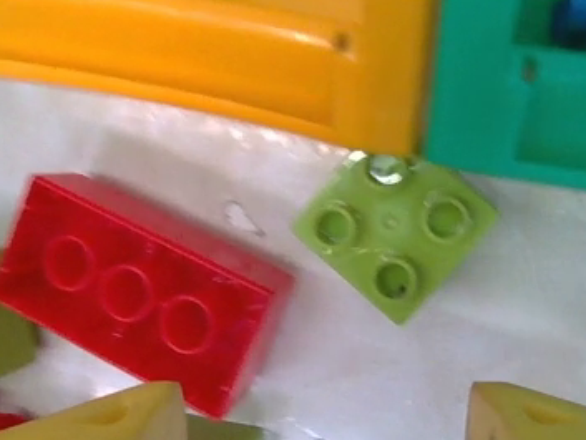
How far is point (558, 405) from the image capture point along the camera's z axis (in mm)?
82

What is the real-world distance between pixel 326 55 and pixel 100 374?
11.3 centimetres

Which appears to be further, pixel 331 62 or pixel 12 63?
pixel 12 63

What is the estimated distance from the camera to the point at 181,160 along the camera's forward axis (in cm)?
16.7

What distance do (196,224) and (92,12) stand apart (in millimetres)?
62

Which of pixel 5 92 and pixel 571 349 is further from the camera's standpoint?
pixel 5 92

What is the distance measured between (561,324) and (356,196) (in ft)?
0.182

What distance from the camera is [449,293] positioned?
0.151m

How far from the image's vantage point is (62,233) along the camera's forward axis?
155mm

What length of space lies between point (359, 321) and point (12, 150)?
10.4 centimetres

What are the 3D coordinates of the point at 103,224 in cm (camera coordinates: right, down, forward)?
(-4.3, 0.1, 15.3)

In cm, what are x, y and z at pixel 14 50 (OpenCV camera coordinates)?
(-5.7, -3.5, 13.4)

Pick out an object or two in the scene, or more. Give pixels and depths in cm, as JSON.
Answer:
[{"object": "red lego", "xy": [140, 293], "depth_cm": 15.1}]

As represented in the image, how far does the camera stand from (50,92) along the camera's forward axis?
17.5 cm

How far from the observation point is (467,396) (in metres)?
0.152

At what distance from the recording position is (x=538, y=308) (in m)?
0.146

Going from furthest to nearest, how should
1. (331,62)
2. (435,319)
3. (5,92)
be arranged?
(5,92), (435,319), (331,62)

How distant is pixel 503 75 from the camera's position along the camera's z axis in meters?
0.096
